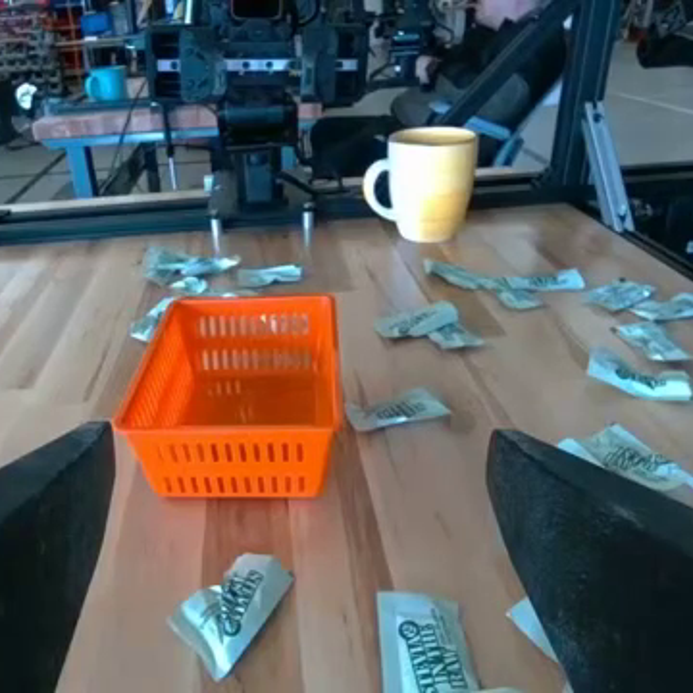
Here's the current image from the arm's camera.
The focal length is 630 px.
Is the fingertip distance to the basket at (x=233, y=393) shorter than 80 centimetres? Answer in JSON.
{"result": true}
